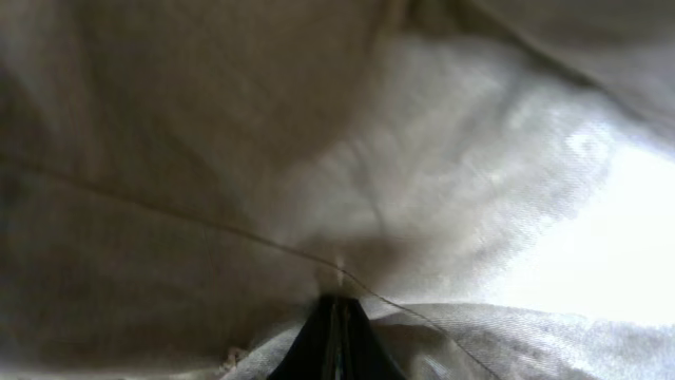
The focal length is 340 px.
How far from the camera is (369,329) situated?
0.237ft

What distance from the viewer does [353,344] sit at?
6.7 cm

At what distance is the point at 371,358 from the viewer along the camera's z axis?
0.061m
